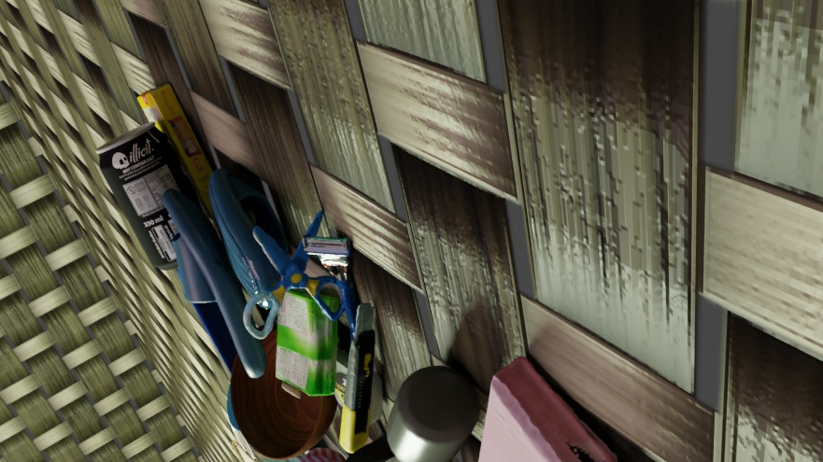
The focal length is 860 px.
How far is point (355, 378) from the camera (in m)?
0.755
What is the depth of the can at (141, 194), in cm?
93.3
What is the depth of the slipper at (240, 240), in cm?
81.3
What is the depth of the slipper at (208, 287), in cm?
87.6
